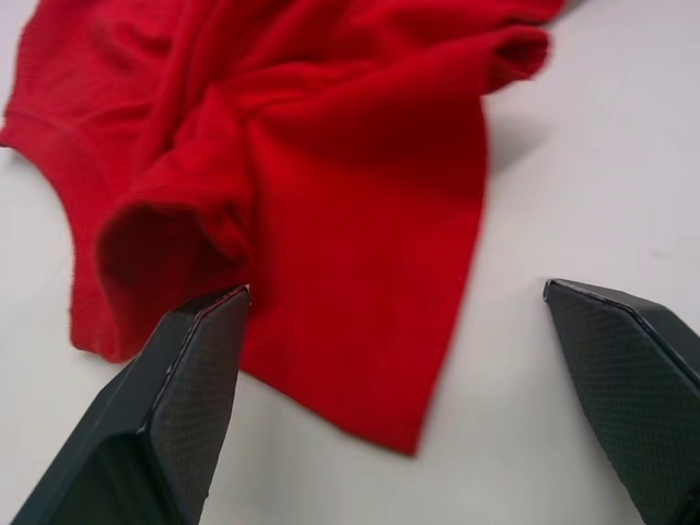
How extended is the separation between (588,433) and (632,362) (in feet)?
0.08

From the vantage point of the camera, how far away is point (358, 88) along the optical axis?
0.10 m

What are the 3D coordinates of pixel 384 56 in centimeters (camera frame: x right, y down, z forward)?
(0.9, -5.6, 11.8)

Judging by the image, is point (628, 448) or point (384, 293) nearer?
point (628, 448)

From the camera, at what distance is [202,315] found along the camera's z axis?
74mm

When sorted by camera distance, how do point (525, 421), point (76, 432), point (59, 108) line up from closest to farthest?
point (76, 432) < point (525, 421) < point (59, 108)

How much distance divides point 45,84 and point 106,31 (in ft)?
0.10

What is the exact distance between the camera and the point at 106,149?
0.14 m

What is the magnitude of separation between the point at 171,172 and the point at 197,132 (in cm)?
2.9

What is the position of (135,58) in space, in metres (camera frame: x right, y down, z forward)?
(-0.079, -0.075, 0.157)

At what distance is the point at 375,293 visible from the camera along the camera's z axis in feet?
0.33

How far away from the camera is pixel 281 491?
0.306 feet

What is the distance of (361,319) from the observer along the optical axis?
0.328 feet

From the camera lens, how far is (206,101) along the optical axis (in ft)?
0.43

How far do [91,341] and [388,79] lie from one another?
0.325ft

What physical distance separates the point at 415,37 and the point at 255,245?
68 millimetres

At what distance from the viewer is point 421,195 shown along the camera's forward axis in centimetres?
10.4

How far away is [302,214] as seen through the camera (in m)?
0.11

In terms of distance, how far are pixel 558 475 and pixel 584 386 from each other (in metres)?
0.02

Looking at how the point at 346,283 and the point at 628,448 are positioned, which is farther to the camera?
the point at 346,283

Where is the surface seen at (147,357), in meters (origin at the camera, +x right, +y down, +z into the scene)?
(-0.031, 0.015, 0.065)

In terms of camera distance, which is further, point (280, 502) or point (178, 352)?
point (280, 502)

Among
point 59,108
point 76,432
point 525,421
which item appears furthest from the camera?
point 59,108
